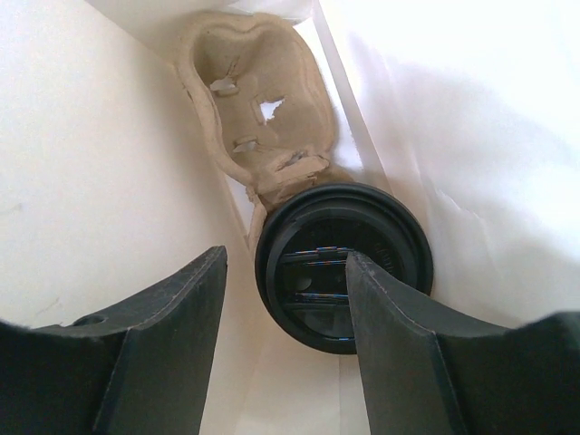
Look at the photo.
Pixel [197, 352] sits 10.5 cm from the camera.
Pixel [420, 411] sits 7.0 cm from the camera.
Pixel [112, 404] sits 6.1 cm from the camera.
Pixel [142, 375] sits 6.8 cm from the camera.
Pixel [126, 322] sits 7.4 cm from the camera.
